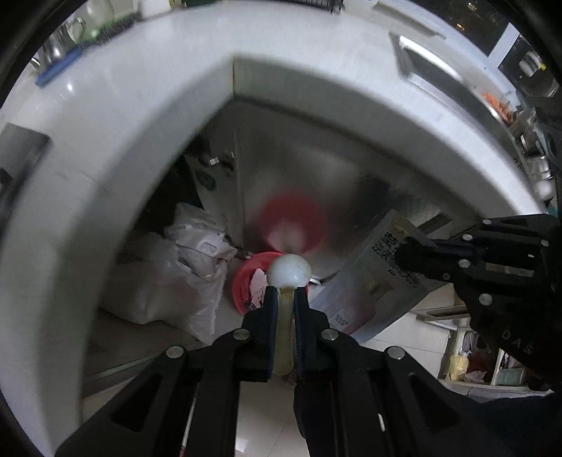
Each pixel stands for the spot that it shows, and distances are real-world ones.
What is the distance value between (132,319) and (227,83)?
1.458 ft

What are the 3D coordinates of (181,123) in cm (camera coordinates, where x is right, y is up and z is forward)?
(-6.6, 7.3, 11.5)

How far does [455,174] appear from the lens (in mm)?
155

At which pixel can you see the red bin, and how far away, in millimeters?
(246, 281), 728 millimeters

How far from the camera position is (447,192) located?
18.5cm

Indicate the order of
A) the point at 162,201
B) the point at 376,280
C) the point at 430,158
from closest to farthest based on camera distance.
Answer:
the point at 376,280, the point at 430,158, the point at 162,201

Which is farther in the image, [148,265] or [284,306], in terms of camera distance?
[148,265]

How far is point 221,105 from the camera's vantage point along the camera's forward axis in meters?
0.15

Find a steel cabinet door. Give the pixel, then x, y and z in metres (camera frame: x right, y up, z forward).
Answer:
[316,169], at (0.041, 0.082, 0.252)

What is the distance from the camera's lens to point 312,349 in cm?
7.1

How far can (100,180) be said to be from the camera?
0.07 m

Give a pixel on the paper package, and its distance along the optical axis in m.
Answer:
[369,281], 0.127 m

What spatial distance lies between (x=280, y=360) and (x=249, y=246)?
22.59 inches

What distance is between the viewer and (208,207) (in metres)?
0.50

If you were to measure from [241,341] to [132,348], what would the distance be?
0.37m

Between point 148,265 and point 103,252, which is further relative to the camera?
point 148,265

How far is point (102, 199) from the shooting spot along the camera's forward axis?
0.08 metres

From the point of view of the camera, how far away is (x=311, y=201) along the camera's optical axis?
33.0 centimetres

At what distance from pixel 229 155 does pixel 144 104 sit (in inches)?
7.69

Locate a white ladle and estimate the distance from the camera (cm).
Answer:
(289,271), 11.9 cm

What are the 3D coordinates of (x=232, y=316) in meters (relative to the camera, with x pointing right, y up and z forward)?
(-0.183, -0.290, 0.735)
